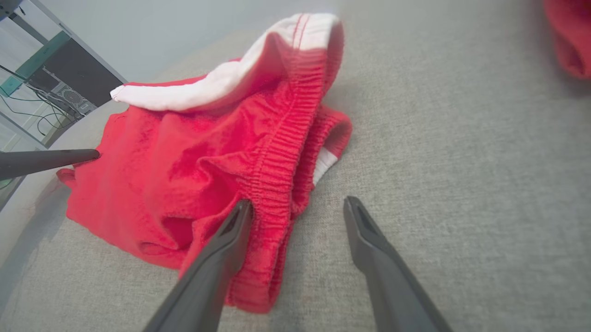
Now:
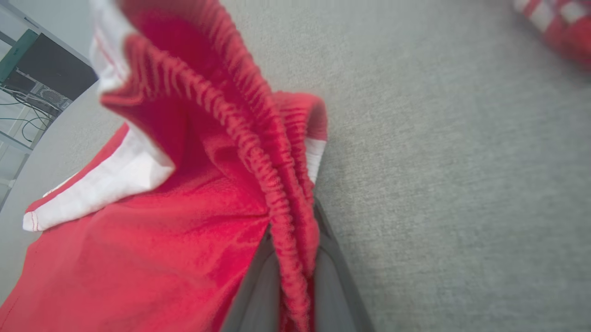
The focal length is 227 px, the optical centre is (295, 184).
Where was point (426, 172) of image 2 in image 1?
[519, 323]
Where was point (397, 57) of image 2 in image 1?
[477, 160]
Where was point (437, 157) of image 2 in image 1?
[534, 306]
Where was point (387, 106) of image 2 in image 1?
[467, 221]
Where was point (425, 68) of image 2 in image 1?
[513, 182]
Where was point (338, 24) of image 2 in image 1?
[400, 102]
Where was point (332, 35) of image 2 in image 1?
[393, 115]
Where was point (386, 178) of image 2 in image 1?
[467, 320]
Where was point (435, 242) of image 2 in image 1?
out of view
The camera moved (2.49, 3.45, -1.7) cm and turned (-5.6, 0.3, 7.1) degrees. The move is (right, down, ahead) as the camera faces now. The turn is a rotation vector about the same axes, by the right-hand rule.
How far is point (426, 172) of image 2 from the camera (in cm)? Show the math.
In image 1: (519, 323)
Lens distortion: too large to triangulate
Depth by eye: about 9.2 cm
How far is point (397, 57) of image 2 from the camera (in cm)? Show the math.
In image 1: (477, 160)
Lens distortion: small
With the camera's turn undone = (477, 160) rotated by (5.6, -0.3, -7.1) degrees = (473, 115)
Shift in x = 473 - 397 = 76 px
Pixels from centre = 473 - 295 = 178 px
Depth = (focal length * move right - pixels from centre * move ahead) / shift = (227 * 2.49 - 178 * (-1.7)) / 76 = (565.23 - (-302.6)) / 76 = 867.83 / 76 = 11.4 cm
